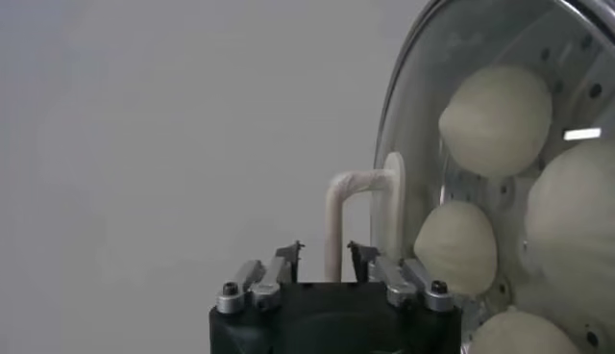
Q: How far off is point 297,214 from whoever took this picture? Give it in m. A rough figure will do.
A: 0.45 meters
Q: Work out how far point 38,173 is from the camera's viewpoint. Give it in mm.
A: 442 millimeters
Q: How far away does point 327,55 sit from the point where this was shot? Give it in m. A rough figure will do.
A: 0.45 meters
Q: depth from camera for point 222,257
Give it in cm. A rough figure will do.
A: 45 centimeters
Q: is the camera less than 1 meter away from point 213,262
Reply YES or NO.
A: YES
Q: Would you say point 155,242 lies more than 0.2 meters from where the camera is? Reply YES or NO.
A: YES
